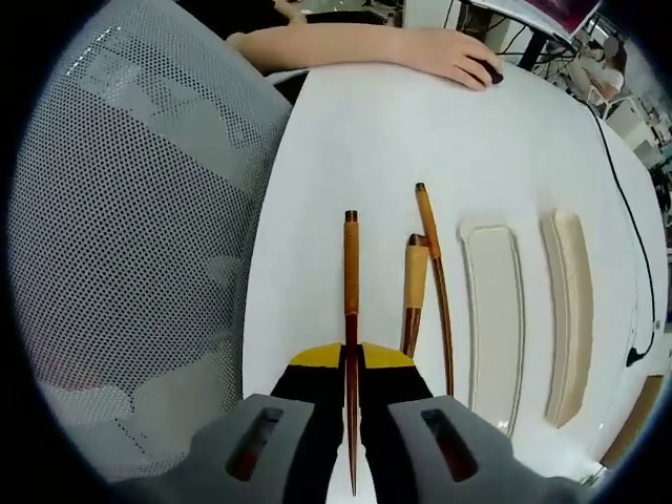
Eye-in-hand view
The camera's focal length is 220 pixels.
Distance of the white table at pixel <347, 137> from the lens? Use centimetres. Number only.
19.4
camera to the slim brown wooden chopstick at pixel <351, 285> distance pls
Use centimetres. Number only.
12.6
Camera distance of the tan wrapped handle at pixel <414, 289>? Use centimetres. Number only.
15.3
Estimate the camera's range to the spot at pixel <209, 268>. Use centimetres. Number only.
17.0
Give an estimate of the distance between the slim brown wooden chopstick at pixel <351, 285> and the white table at pixel <347, 137>. Use centimetres. Number only.
14.3
